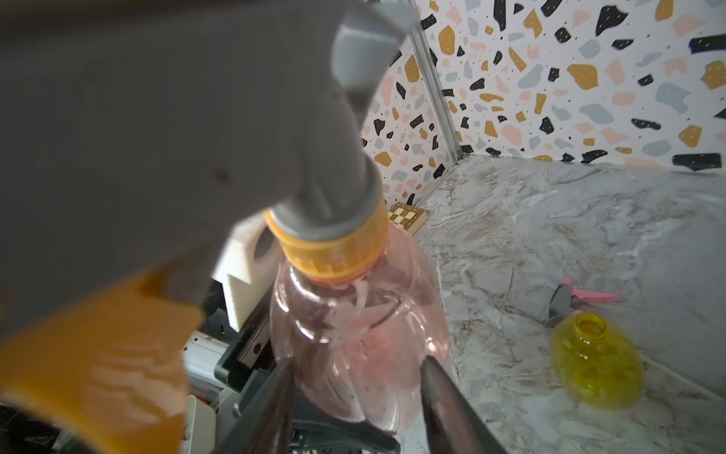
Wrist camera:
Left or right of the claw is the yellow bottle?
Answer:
Hmm, right.
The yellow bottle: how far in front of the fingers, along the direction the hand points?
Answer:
About 13.1 cm, forward only.
